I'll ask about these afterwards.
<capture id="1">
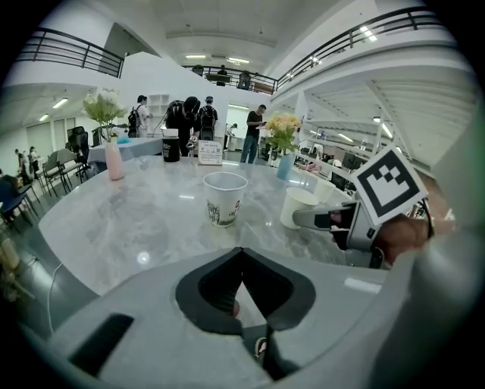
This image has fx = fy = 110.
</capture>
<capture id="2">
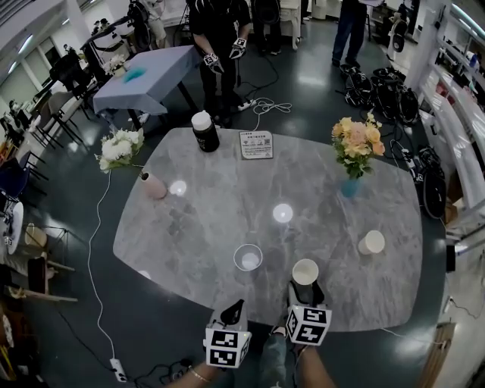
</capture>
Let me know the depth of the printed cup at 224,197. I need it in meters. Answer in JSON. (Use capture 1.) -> {"estimate_m": 0.171}
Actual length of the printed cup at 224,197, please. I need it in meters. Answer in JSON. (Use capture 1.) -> {"estimate_m": 0.099}
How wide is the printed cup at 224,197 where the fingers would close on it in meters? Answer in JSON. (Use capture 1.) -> {"estimate_m": 0.061}
